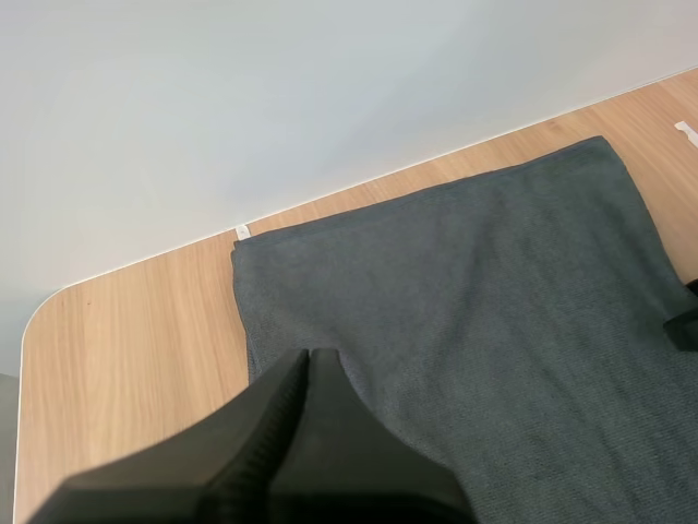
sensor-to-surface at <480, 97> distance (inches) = 15.0
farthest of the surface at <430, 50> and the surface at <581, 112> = surface at <581, 112>
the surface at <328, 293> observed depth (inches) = 14.6
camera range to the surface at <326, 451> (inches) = 2.5
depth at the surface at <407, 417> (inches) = 12.4
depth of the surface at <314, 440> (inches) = 2.6
